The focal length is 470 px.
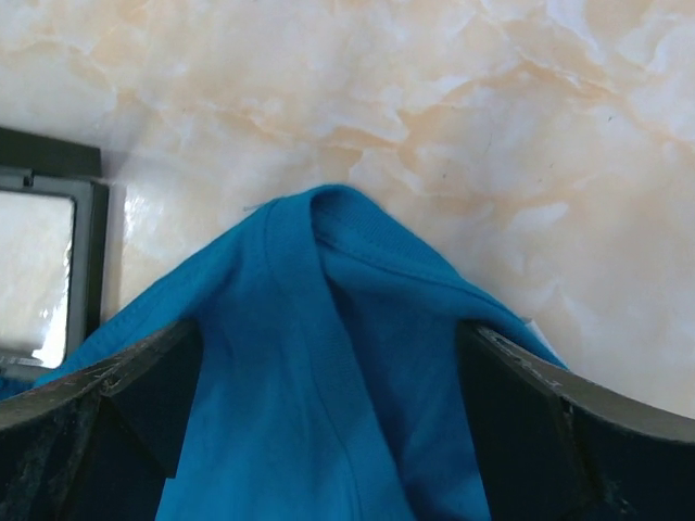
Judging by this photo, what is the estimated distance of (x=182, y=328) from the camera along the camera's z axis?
0.431 ft

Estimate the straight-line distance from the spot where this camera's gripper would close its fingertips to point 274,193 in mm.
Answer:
47

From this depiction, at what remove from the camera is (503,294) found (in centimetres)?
15.3

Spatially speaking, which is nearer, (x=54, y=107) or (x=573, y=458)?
(x=573, y=458)

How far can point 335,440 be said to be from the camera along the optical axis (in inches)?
5.84

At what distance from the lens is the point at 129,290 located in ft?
0.52

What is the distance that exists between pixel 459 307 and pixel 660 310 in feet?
0.22

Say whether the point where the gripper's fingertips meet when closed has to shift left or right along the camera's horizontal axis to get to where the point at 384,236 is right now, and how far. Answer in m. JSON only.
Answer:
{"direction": "right", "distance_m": 0.019}

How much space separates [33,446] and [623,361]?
160 mm

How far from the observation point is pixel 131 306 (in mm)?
151

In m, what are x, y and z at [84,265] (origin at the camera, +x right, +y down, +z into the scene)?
(-0.088, 0.002, 0.154)

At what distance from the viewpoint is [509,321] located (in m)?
0.14

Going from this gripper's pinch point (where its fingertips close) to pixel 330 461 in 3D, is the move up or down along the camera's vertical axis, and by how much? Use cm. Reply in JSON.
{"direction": "down", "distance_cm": 4.3}

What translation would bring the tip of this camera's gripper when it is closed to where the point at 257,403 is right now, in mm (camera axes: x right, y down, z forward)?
(-22, 25, 4)

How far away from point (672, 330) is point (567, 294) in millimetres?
35

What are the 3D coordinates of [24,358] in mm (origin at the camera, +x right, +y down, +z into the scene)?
(-113, 34, 159)

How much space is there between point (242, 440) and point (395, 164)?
4.07 inches

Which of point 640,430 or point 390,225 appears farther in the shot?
point 390,225

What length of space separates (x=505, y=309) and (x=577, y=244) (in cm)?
3.3

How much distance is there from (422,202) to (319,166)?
0.04 meters

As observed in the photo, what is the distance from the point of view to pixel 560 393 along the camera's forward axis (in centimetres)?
8.7

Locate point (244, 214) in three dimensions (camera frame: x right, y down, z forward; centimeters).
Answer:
(-3.4, -1.5, 15.5)

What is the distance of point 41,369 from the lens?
6.21 inches

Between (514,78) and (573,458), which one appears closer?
(573,458)

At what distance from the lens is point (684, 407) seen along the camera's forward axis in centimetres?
15.2
